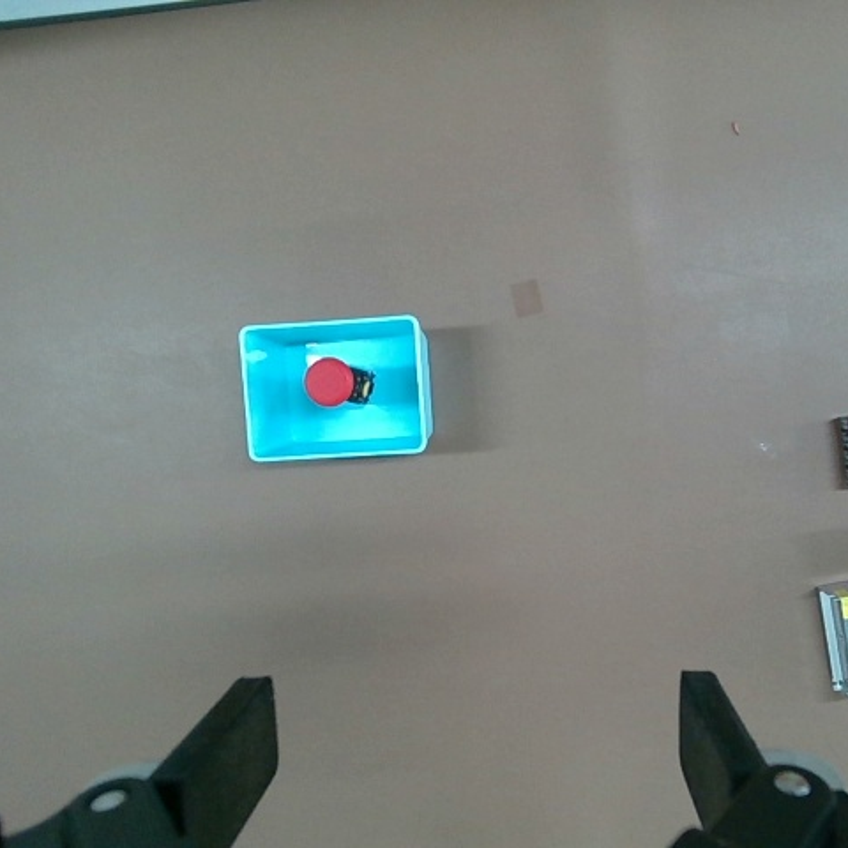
From the wrist camera view, how far is the red cap from the fingertips?
(A) 40.6 centimeters (B) 70.7 centimeters
=> A
